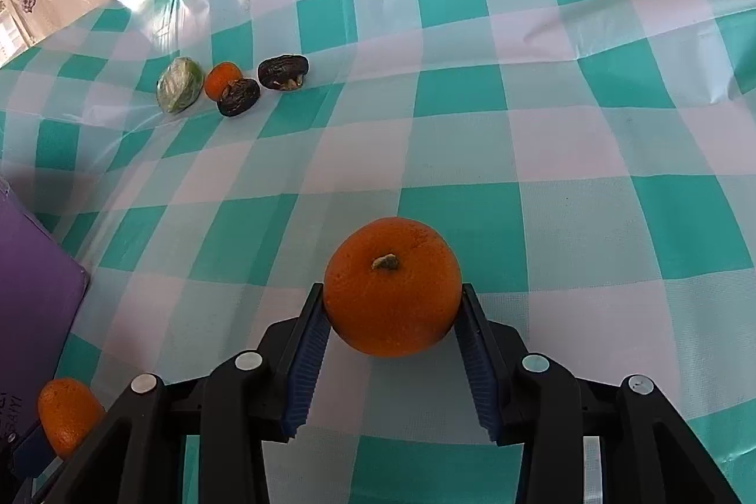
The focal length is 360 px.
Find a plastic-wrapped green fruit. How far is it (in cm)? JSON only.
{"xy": [180, 82], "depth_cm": 30.6}
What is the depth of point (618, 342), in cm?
10.3
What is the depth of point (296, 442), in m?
0.108
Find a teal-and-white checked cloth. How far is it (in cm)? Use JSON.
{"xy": [593, 69], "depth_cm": 20.4}
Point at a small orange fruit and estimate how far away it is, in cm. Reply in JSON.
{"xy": [391, 296], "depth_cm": 9.6}
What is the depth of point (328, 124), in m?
0.229
